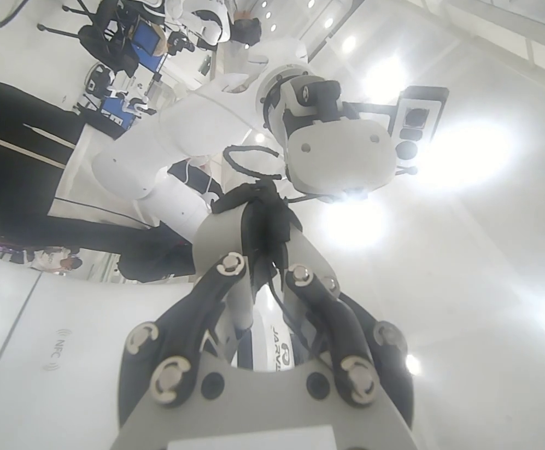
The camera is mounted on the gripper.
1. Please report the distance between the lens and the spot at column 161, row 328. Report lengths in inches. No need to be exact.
It's about 3 in away.
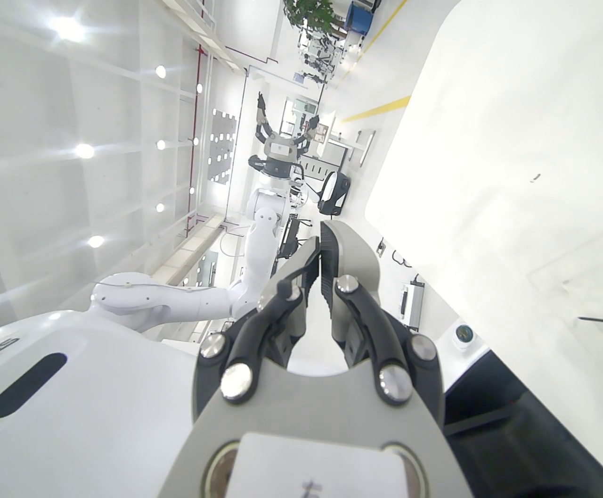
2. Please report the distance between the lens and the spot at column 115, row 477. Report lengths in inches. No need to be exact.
It's about 9 in away.
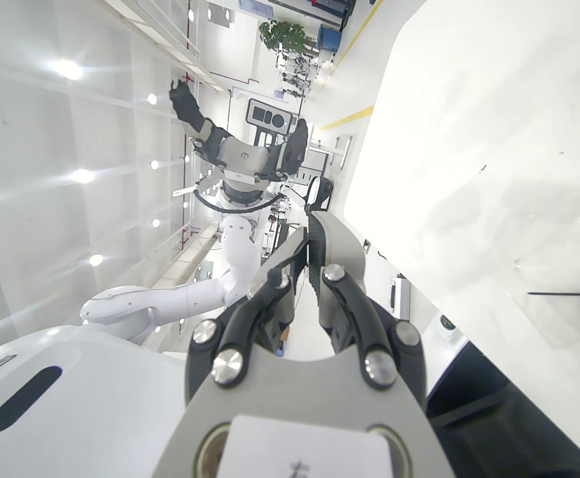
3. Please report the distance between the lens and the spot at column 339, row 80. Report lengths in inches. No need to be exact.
It's about 152 in away.
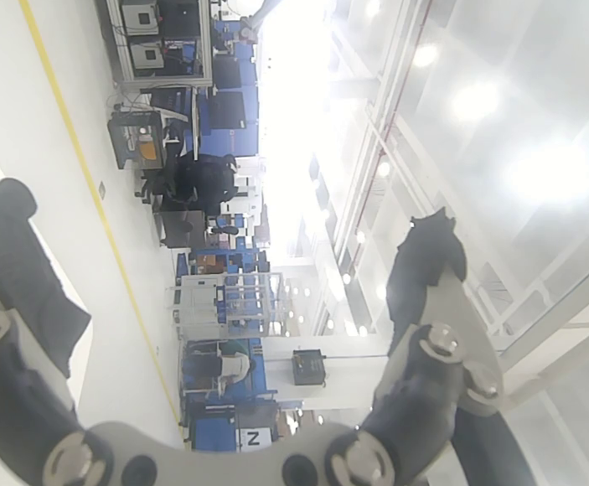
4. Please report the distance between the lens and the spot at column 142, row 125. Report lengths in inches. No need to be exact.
It's about 111 in away.
